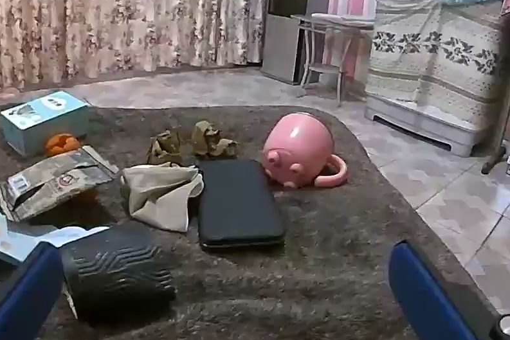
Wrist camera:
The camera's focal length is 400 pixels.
The small blue box @ (42, 112) is placed, relative to the black flat case @ (236, 205), to the left in this shot.
Toward the small blue box @ (42, 112), the pink pig toy @ (296, 151) needs a camera-frame move of 332mm left, 47mm up and 54mm forward.
To get the black flat case @ (236, 205) to the position of the black ribbed roll @ (119, 273), move it in camera terms 85mm left, 21mm down and 143mm back.
